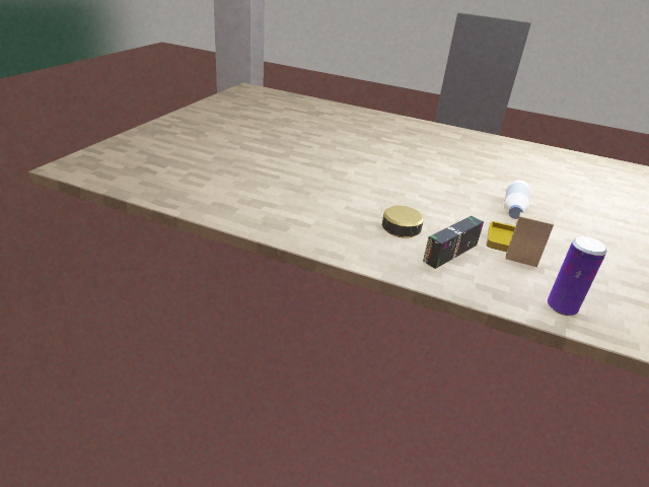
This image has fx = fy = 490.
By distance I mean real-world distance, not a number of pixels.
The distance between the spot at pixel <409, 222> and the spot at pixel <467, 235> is 12 centimetres.
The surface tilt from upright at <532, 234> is 0°.
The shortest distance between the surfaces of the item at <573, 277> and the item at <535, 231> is 9 centimetres.
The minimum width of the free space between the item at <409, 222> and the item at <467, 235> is 7 centimetres.
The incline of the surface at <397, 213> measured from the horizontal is 0°.
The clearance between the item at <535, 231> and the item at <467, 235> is 6 centimetres.
